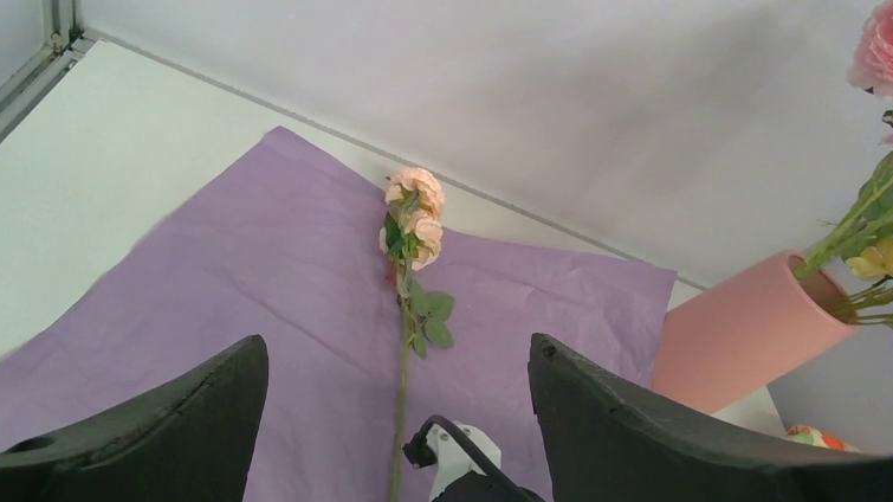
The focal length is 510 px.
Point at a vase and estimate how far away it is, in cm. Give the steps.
Pixel: (752, 328)
Endpoints: (718, 285), (770, 380)
Span in the image = √((770 - 718)² + (380 - 285)²) = 108 px
Actual span ≈ 9.9 cm
Depth = focal length × actual span / span in the image = 510 × 9.9 / 108 = 46.8 cm
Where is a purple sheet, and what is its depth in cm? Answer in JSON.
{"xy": [261, 263], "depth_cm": 54.2}
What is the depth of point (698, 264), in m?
0.92
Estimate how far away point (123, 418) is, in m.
0.09
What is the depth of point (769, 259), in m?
0.46
